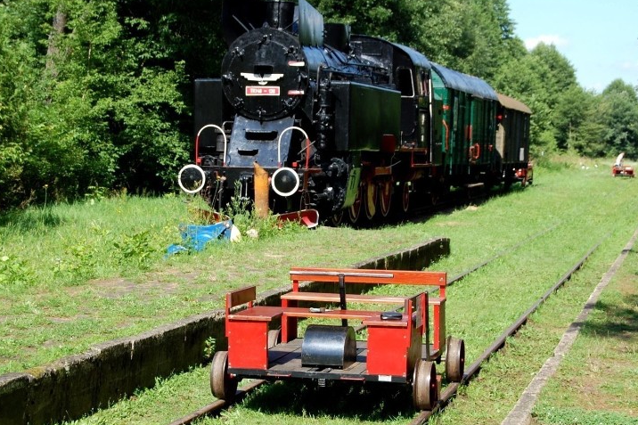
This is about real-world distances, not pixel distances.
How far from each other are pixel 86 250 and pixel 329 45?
872cm

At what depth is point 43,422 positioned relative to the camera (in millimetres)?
5922

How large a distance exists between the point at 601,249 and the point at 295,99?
6888 mm

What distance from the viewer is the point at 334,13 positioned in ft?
117

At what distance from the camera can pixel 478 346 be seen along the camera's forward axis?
903 cm

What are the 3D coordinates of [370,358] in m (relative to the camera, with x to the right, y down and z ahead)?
(0.37, 1.04, 6.23)

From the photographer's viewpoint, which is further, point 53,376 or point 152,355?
point 152,355

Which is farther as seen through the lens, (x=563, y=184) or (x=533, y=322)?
(x=563, y=184)

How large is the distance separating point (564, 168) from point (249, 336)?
192 ft

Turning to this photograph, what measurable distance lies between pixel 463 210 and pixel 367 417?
737 inches

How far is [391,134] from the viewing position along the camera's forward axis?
18.9 m

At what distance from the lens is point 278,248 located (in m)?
13.4

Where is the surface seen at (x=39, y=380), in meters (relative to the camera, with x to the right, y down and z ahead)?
(-1.87, 1.12, 5.86)

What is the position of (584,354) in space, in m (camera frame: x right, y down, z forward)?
(2.62, 1.39, 8.59)

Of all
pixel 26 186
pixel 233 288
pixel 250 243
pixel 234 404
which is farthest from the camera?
pixel 26 186

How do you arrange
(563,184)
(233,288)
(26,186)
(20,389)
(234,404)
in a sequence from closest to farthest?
(20,389)
(234,404)
(233,288)
(26,186)
(563,184)

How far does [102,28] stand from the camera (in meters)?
23.5

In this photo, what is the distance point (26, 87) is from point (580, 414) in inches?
543

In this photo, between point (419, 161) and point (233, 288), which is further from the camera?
point (419, 161)

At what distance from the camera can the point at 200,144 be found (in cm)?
1732

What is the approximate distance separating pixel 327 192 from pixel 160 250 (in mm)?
4593

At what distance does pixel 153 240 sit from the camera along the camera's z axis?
44.5 feet

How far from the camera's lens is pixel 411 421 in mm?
6325
